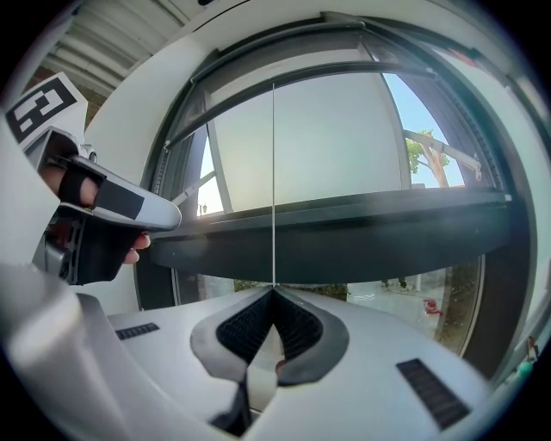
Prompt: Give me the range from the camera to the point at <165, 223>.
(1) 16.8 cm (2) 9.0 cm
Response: (2)

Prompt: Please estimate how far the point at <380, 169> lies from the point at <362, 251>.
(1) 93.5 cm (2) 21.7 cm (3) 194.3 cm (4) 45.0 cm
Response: (4)

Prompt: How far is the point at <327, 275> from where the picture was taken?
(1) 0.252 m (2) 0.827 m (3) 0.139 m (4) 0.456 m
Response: (3)

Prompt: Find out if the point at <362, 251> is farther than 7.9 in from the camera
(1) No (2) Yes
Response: (1)

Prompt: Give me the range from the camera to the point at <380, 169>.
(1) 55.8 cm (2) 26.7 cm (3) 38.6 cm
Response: (3)

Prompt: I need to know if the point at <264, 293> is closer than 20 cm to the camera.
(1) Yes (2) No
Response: (1)

